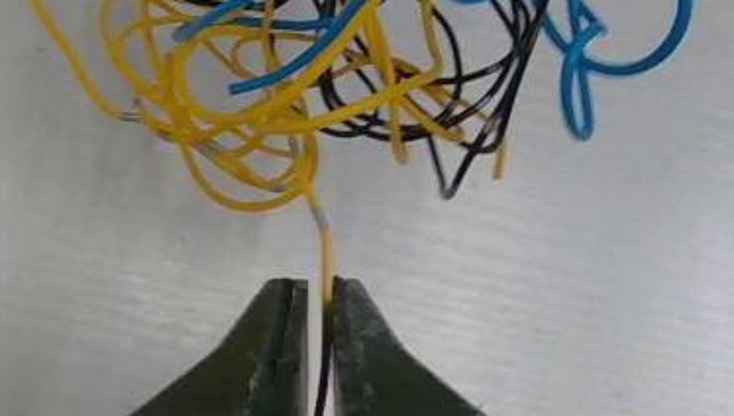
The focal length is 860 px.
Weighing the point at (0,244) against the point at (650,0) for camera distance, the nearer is the point at (0,244).
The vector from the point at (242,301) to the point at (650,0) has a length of 150 mm.
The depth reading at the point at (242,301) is 201 mm.
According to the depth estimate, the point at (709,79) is 254 mm from the camera.
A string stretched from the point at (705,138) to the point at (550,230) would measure 60 mm.
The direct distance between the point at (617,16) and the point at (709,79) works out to 34 mm.
